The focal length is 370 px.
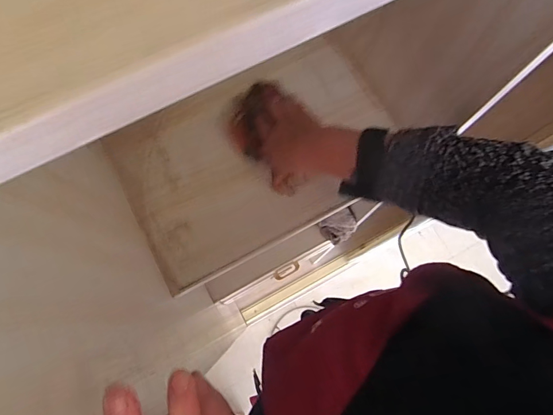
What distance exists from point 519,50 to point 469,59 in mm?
56

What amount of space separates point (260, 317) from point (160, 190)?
53.36 inches

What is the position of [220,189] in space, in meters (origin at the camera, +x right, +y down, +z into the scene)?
(-0.079, -0.025, 0.517)

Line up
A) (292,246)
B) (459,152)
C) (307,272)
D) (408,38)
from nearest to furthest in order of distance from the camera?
1. (459,152)
2. (408,38)
3. (292,246)
4. (307,272)

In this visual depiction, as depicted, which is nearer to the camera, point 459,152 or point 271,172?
point 459,152

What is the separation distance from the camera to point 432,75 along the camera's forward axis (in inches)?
17.33

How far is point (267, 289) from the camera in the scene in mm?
1761

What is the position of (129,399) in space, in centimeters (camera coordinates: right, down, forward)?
(-6.5, 8.4, 16.0)

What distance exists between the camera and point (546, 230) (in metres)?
0.261

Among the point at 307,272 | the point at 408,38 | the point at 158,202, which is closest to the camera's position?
the point at 408,38

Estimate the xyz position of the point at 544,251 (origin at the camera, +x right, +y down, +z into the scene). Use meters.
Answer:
(0.174, 0.029, 0.248)

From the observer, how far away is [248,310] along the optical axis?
1.739 m

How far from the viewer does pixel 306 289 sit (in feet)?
5.865

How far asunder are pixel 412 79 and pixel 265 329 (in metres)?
1.494

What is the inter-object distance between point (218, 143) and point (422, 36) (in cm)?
29.0

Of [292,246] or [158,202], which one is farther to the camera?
[292,246]

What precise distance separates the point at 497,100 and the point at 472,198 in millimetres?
118

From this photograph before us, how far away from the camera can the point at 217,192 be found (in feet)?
1.691

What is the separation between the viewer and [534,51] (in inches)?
12.51

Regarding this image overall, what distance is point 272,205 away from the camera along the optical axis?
0.517 meters

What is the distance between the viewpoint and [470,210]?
1.141ft

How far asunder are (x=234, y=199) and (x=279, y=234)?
0.264 feet
